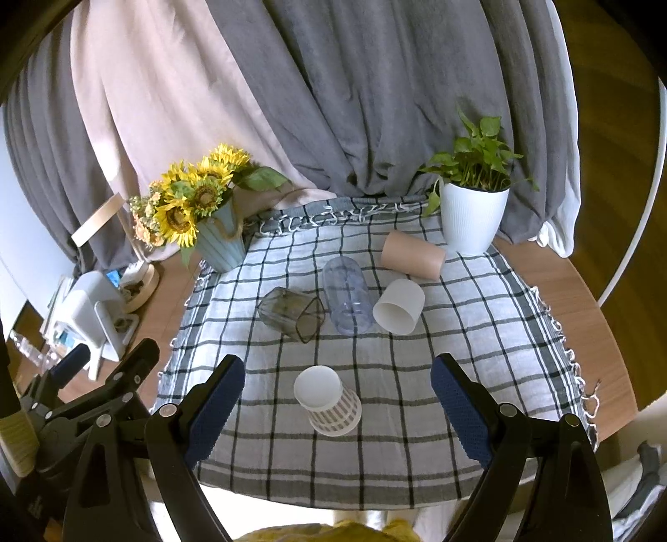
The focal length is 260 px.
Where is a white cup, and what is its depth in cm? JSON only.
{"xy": [399, 307], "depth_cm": 34.5}
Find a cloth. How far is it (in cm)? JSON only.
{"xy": [404, 458], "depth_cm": 25.7}
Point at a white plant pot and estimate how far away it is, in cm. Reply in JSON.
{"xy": [471, 215], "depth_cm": 40.0}
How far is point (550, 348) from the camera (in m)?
0.298
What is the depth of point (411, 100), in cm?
39.1
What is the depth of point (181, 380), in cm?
38.3
